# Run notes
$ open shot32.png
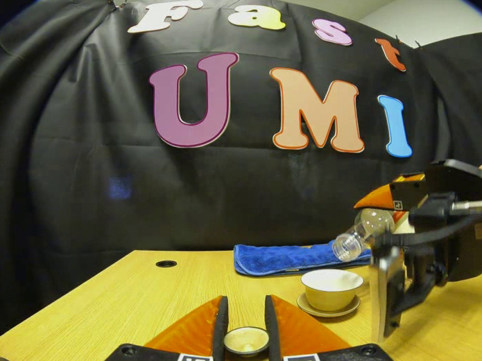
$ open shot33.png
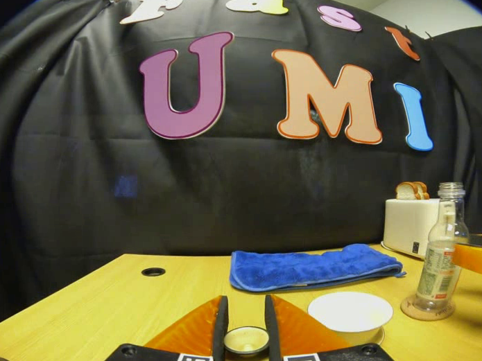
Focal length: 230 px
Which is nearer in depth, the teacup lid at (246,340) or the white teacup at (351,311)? the teacup lid
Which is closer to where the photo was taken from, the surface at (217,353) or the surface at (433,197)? the surface at (217,353)
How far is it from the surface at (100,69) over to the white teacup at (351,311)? ~0.83 metres
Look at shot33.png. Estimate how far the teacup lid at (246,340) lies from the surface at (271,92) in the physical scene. ~0.55 metres
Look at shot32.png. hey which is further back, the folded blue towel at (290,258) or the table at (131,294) the folded blue towel
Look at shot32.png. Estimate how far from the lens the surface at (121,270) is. ~0.40 metres
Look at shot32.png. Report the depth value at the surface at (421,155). ~0.69 metres
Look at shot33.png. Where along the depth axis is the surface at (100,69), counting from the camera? ~0.50 metres
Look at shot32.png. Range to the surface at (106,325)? ~0.18 metres
